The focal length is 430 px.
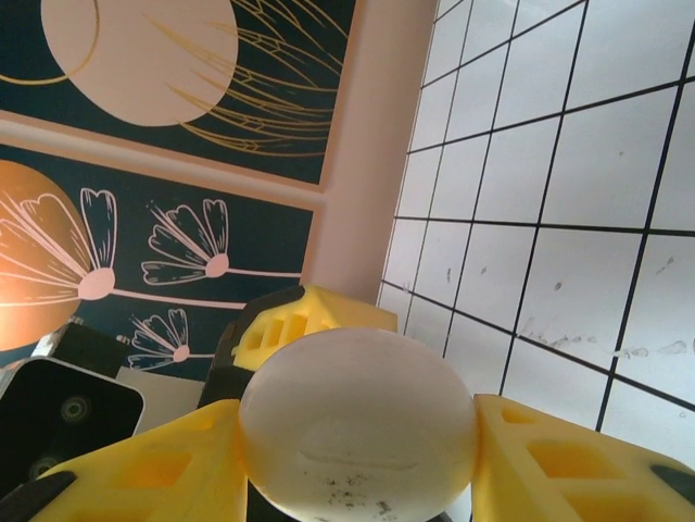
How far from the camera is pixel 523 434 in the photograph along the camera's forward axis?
2.82 inches

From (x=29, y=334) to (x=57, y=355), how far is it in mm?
578

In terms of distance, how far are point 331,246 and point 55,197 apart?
405 millimetres

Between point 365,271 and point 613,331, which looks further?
point 365,271

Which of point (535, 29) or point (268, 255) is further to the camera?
point (268, 255)

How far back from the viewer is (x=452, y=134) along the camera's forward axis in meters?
0.544

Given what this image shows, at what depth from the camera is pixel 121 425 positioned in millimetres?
141

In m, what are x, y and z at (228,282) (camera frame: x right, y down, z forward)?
(-0.187, 0.026, 0.676)

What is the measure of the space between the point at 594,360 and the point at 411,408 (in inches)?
11.28

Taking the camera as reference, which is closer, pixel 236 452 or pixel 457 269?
pixel 236 452

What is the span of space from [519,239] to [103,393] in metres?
0.362

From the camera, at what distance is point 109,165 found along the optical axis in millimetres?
606

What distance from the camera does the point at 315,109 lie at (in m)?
0.684

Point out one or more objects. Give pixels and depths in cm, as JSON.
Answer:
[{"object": "white rounded charging case", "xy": [358, 424], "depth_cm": 7.7}]

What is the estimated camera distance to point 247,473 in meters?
0.083

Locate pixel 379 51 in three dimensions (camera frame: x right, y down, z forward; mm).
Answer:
(53, -350, 699)

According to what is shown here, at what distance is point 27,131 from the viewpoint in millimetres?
574

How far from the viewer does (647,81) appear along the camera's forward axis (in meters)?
0.303
